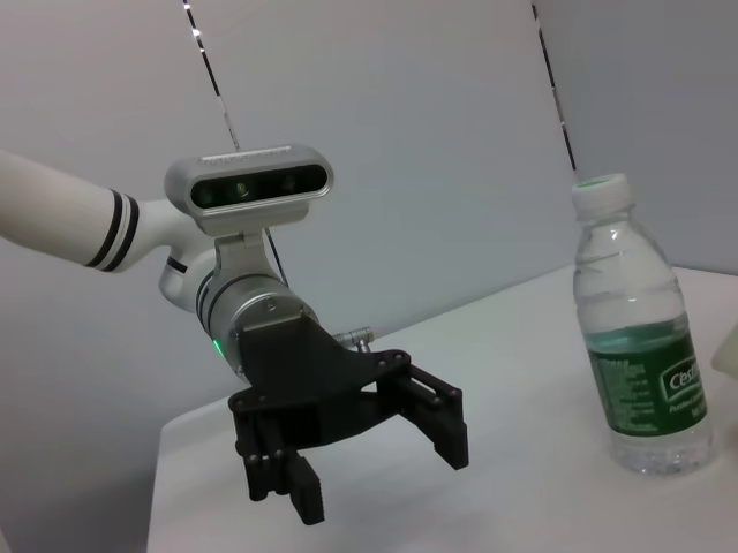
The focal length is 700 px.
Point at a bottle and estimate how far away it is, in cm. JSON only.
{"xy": [634, 323], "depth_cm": 39.9}
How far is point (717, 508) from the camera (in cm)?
37.9
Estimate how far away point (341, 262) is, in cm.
88.3
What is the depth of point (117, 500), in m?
0.861
